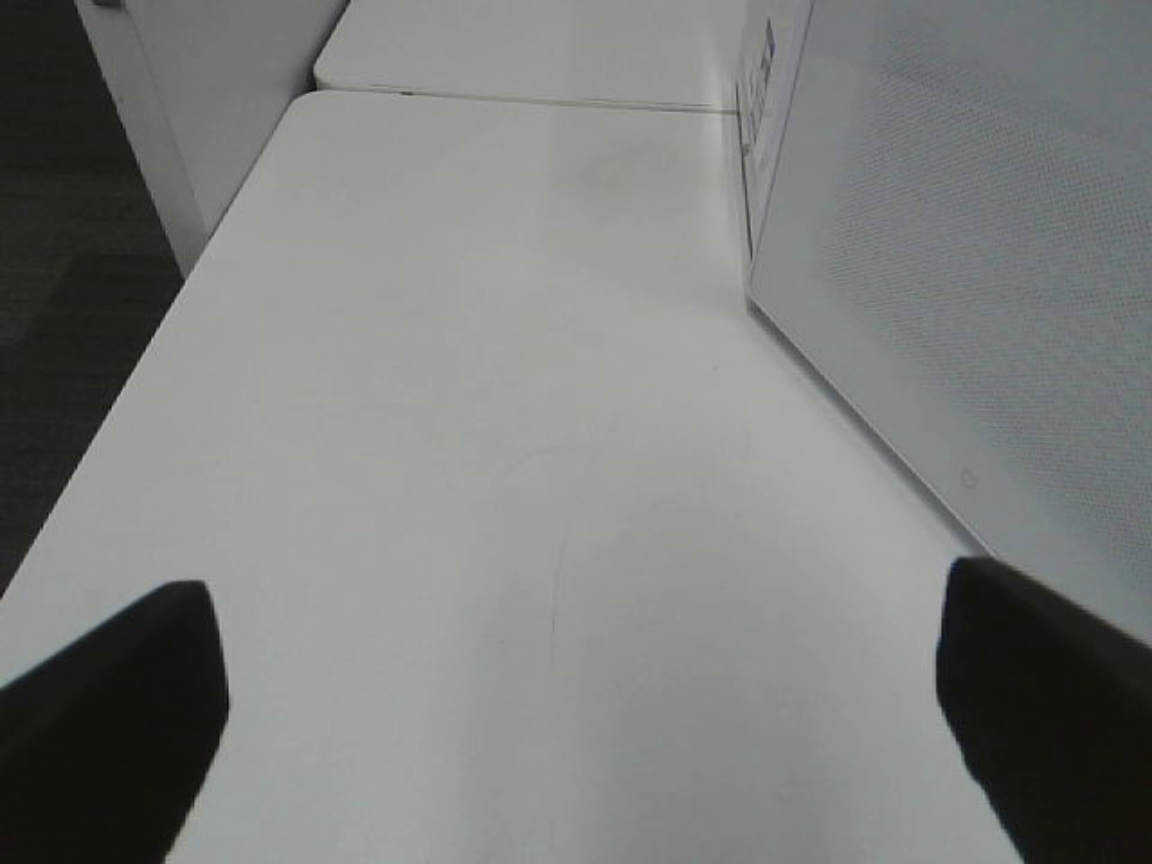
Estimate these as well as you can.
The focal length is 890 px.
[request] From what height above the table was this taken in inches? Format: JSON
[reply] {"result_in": 14.1}
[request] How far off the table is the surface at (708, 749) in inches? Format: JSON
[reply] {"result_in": 0.0}
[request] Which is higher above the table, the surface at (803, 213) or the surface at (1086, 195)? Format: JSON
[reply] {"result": "surface at (1086, 195)"}
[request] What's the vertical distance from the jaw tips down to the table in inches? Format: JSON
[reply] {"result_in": 9.8}
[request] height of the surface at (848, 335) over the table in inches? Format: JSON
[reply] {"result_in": 1.8}
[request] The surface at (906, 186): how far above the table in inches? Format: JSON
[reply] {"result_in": 5.5}
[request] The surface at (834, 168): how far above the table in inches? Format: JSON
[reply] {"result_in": 4.8}
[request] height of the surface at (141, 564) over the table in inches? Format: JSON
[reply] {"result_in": 0.0}
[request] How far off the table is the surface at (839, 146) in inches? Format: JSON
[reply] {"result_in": 5.2}
